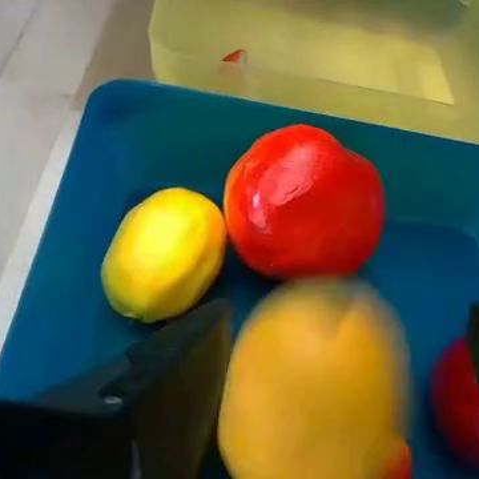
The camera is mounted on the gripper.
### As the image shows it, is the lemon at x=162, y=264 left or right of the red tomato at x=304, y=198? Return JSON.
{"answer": "left"}

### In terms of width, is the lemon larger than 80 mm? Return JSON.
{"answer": false}

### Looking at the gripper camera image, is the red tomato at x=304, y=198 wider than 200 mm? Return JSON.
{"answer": false}

